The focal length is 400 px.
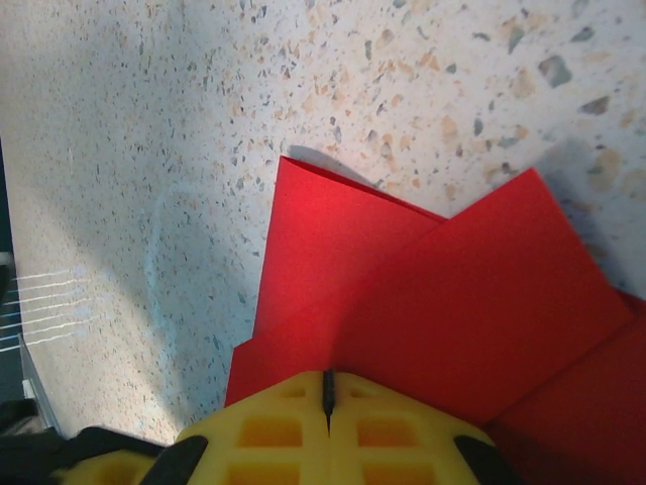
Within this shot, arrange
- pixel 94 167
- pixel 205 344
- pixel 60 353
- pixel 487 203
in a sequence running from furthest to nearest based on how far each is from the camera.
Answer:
pixel 60 353, pixel 94 167, pixel 205 344, pixel 487 203

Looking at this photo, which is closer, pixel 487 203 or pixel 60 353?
pixel 487 203

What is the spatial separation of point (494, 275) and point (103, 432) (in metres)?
0.126

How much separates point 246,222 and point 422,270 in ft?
0.202

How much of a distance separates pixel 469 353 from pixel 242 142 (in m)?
0.082

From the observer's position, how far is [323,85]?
0.288 ft

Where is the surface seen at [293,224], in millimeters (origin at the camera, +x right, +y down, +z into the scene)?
(-8, -5, 97)

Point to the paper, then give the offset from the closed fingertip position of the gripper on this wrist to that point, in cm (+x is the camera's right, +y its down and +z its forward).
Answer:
(454, 293), offset (2.1, -2.7, -2.5)

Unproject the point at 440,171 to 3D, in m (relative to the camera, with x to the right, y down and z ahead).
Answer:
(0.021, -0.013, 0.070)

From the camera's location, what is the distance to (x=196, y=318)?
0.486 ft

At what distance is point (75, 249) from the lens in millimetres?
273

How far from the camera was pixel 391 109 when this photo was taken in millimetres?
76

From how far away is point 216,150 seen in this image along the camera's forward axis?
0.405 feet

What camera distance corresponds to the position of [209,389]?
0.484ft

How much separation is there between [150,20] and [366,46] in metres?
0.109

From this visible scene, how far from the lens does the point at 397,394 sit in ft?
0.252

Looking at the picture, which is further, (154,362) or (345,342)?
(154,362)

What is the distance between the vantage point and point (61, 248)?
1.013ft
